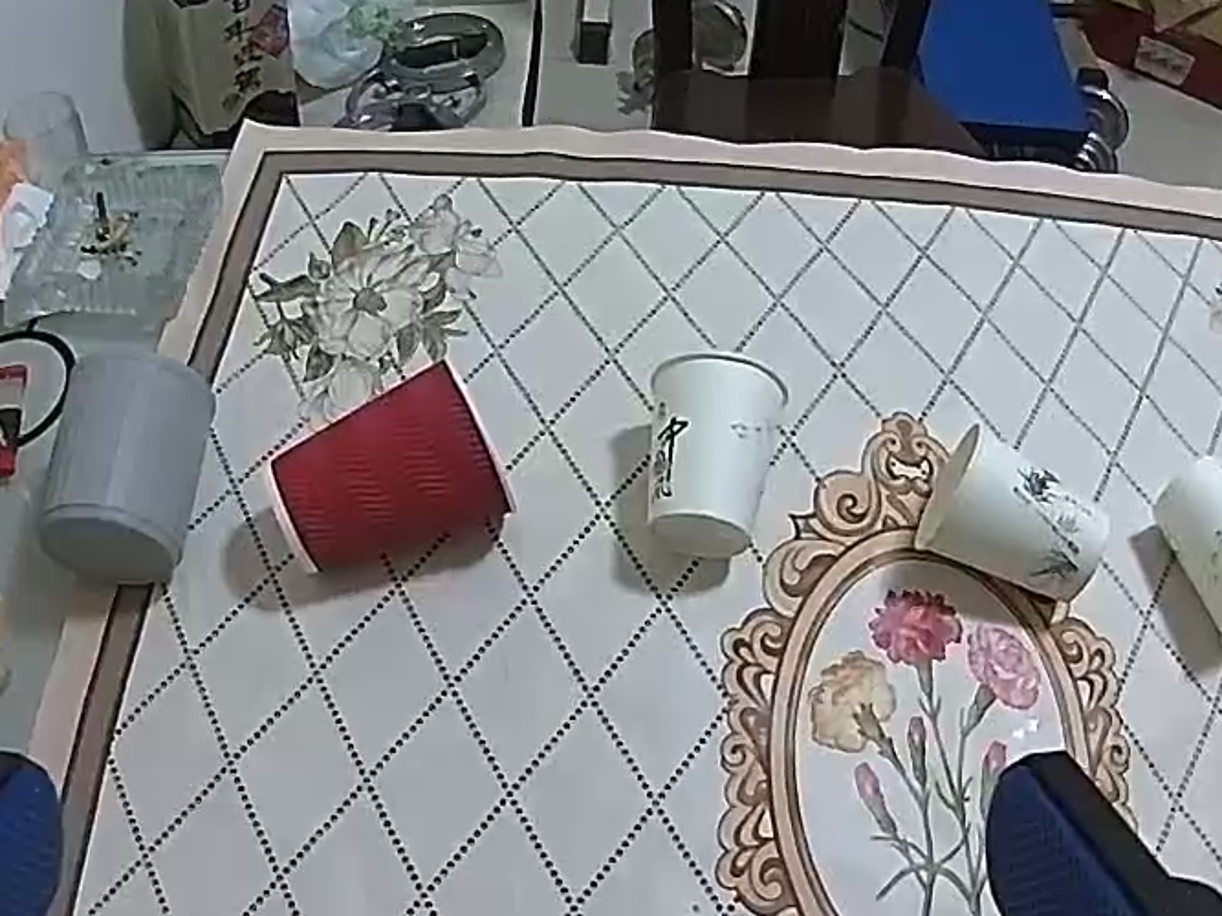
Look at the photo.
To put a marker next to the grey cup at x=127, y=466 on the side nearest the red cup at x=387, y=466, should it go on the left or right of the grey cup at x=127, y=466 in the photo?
Right
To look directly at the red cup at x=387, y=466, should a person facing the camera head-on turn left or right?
Right
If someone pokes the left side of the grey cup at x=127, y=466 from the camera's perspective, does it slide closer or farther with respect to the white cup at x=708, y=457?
Closer
